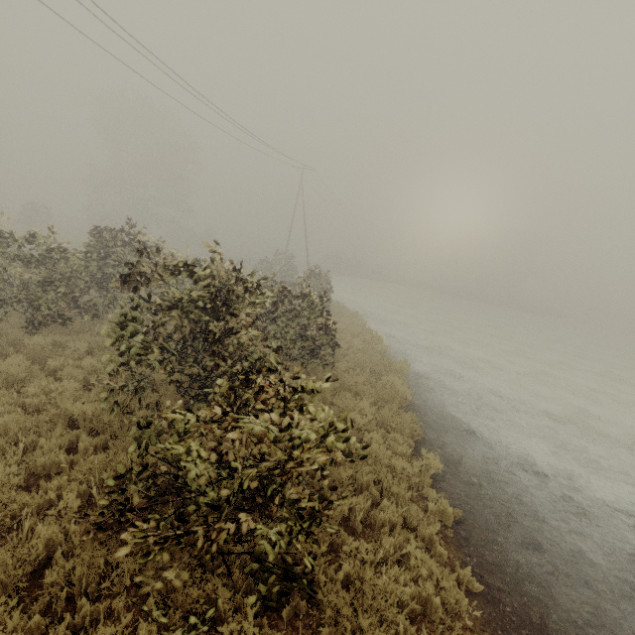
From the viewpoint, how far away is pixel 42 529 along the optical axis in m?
3.79

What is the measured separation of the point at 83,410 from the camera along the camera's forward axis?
599 centimetres

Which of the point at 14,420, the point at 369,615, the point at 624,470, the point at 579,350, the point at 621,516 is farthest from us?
the point at 579,350

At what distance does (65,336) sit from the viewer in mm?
8875

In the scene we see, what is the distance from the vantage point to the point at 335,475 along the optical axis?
5461 millimetres

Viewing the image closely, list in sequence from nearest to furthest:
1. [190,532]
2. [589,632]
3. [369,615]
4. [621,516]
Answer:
[190,532] → [369,615] → [589,632] → [621,516]

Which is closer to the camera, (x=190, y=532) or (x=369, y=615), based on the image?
(x=190, y=532)

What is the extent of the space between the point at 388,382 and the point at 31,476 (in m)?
8.61

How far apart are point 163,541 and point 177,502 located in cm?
224

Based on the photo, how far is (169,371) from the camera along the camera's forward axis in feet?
18.1

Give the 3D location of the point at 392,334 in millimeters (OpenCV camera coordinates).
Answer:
(4534, 1051, 19219)

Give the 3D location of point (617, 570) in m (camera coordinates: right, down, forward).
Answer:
(5.12, 4.31, 5.42)

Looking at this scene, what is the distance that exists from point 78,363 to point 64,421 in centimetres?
268

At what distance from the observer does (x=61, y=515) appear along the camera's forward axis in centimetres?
444

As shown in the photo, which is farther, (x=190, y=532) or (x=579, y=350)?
(x=579, y=350)

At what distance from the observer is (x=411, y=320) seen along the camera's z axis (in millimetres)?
25734

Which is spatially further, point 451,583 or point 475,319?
point 475,319

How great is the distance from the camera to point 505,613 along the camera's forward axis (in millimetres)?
4297

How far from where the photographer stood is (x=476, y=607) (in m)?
4.30

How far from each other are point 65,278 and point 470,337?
79.4 ft

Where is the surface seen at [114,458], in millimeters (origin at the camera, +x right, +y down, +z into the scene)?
(-3233, 2253, 5059)
